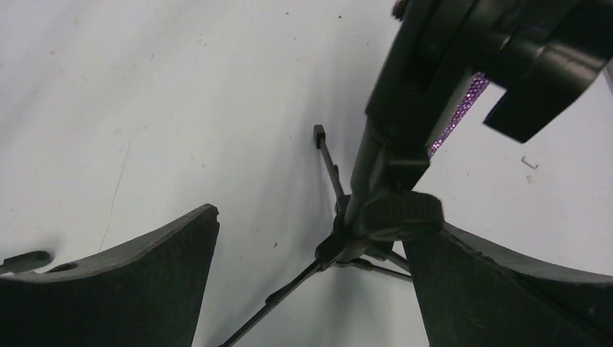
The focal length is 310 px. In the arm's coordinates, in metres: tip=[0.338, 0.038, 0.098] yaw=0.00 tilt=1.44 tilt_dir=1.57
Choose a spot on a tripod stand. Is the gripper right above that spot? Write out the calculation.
Tripod stand: at (341, 249)
Spot straight below the gripper: (307, 263)
Gap right in the image: about 0.018 m
Gap up in the image: about -0.011 m, ignoring height (the point only appears above the landing spot because of the viewpoint)
Image right, in the arm's axes = (cos(yaw), sin(yaw)) = (cos(0.00), sin(0.00)) = (1.000, 0.000)
Image up, in the arm's axes = (-sin(yaw), cos(yaw)) = (0.000, 1.000)
Move = gap right * image right + gap up * image up = 0.018 * (1.000, 0.000) + (-0.011) * (0.000, 1.000) = (0.018, -0.011) m
Target = tip + move = (0.338, 0.038) + (0.018, -0.011) = (0.356, 0.027) m
Length of the move = sqrt(0.018^2 + (-0.011)^2) = 0.021 m
Lined up (within 0.02 m)? 0.021 >= 0.02, so no
